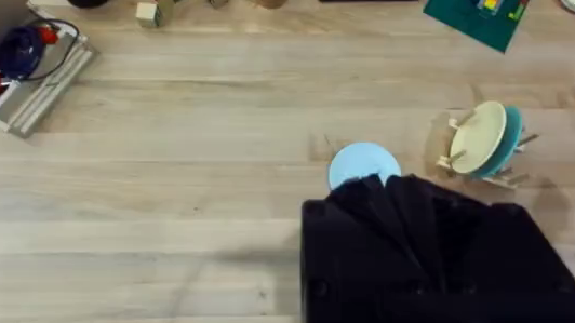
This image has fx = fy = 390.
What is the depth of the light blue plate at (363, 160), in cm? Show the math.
Real size ≈ 10.8 cm
Edge pixels: (329, 167), (396, 160)
Size in the image = √((396 - 329)² + (167 - 160)²) = 67 px
Distance = focal length · real size / size in the image = 390 · 10.8 / 67 = 62.9 cm
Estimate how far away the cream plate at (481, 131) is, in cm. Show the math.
Real size ≈ 11.4 cm
Edge pixels: (453, 169), (503, 106)
Size in the image = √((503 - 453)² + (169 - 106)²) = 80 px
Distance = focal length · real size / size in the image = 390 · 11.4 / 80 = 55.6 cm
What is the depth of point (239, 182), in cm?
61.7
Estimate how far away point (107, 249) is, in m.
0.58
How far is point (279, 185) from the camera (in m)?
0.62
